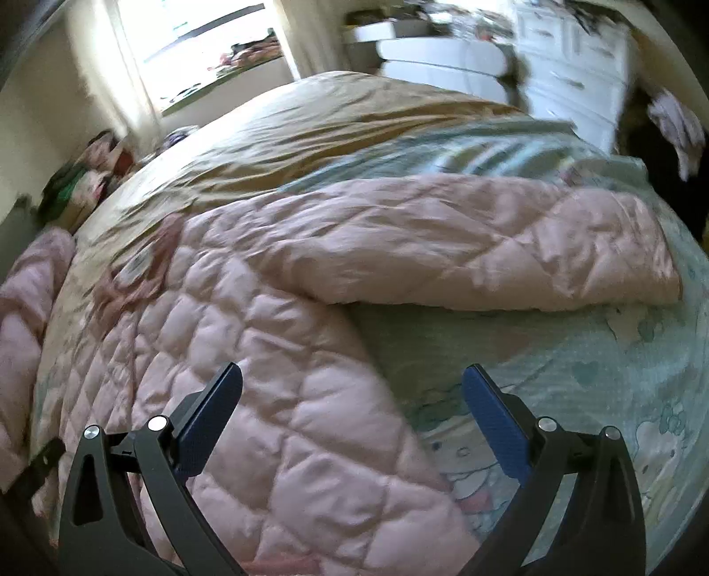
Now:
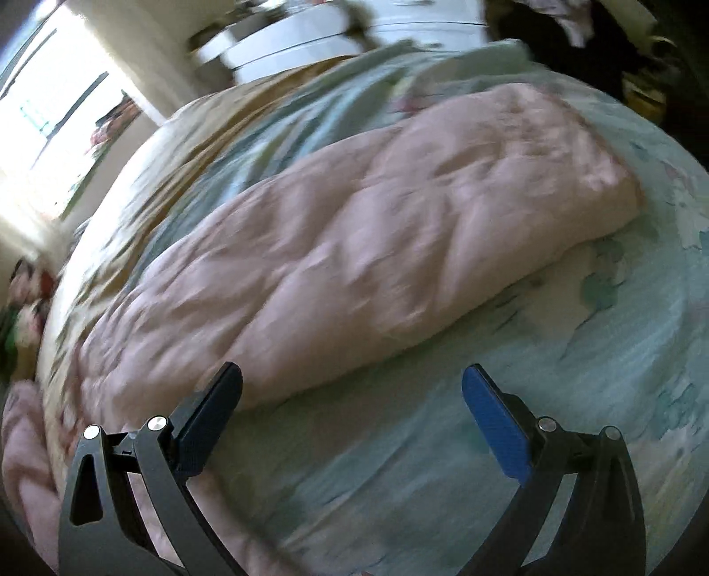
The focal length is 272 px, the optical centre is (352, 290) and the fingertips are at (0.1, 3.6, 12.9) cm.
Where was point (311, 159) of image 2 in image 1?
[512, 180]
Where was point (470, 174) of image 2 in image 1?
[604, 237]
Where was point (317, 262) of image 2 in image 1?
[524, 242]
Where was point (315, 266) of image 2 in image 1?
[523, 244]
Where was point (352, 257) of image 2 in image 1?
[545, 249]
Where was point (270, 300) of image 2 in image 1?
[495, 248]
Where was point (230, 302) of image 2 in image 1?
[467, 236]
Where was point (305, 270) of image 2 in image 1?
[517, 243]
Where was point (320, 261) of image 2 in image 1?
[526, 242]
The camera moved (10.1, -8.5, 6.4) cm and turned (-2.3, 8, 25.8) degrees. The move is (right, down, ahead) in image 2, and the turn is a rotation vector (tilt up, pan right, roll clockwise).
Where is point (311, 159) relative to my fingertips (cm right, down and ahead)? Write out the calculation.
Same point in image 1: (512, 180)
Lens distortion: too large to triangulate
Depth ≈ 18.2 cm
Right of the camera ≈ -3.0 cm
Down from the camera ≈ -9.7 cm
From the fingertips = (right, down, depth) − fingertips = (-3.0, -9.7, 18.2) − (0.1, 3.6, 12.9) = (-3.1, -13.3, 5.3) cm
Would closing now pinch that exact spot? no
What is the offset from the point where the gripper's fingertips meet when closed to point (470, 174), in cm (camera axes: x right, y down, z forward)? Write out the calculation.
Same point in image 1: (604, 237)
Lens distortion: too large to triangulate
Depth ≈ 12.7 cm
Right of the camera ≈ 6.3 cm
Down from the camera ≈ -6.3 cm
From the fingertips = (right, down, depth) − fingertips = (6.3, -6.3, 12.7) − (0.1, 3.6, 12.9) = (6.2, -9.9, -0.2) cm
Would closing now pinch that exact spot? no
